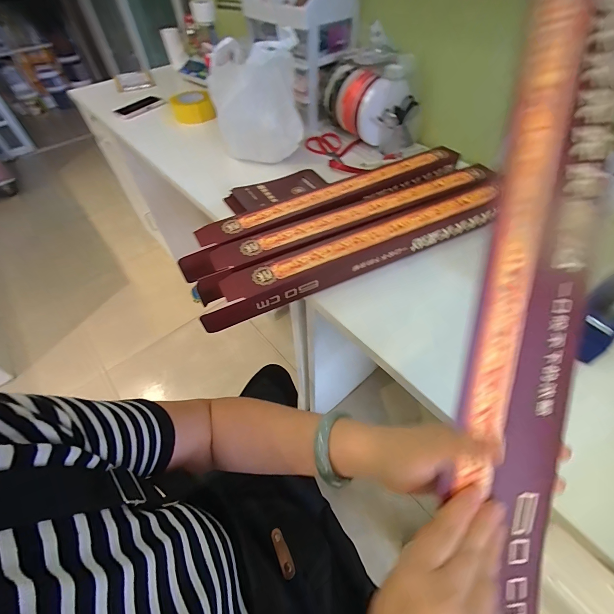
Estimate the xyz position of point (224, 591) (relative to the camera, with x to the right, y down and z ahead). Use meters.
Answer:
(-0.063, 0.214, 0.230)

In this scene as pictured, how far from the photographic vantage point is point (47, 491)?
7.08 inches

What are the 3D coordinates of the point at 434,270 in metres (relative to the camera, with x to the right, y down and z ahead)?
(0.226, -0.064, 0.539)

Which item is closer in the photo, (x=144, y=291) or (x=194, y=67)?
(x=194, y=67)

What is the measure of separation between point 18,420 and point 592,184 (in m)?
0.465

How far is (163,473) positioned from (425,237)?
1.752 feet

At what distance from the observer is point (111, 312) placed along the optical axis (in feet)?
5.316

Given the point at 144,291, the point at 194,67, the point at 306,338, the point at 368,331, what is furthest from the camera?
the point at 144,291

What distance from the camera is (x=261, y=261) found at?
0.510 metres

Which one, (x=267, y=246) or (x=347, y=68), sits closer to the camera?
(x=267, y=246)

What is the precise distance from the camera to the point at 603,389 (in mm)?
420

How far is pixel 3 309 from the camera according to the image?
1601 millimetres

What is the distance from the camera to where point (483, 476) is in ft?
0.814

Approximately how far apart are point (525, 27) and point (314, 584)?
0.674m

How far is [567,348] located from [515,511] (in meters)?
0.146

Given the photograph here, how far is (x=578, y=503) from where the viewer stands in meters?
0.346

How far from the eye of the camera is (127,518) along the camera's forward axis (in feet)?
0.675

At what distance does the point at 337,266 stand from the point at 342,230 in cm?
8.5

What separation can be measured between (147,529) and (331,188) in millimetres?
606

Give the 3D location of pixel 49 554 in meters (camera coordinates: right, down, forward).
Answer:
(-0.138, 0.133, 0.164)

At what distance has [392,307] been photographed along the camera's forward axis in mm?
511

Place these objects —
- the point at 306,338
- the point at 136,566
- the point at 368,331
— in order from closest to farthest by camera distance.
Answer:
the point at 136,566
the point at 368,331
the point at 306,338
